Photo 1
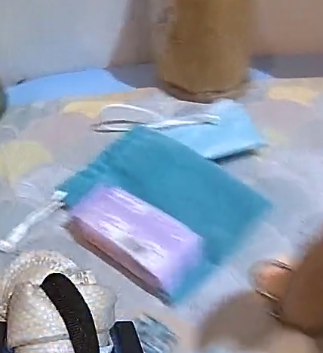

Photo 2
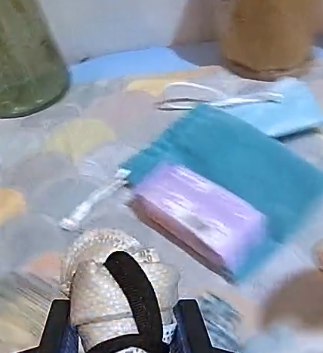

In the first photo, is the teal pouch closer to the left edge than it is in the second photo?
Yes
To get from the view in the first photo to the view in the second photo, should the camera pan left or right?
Left
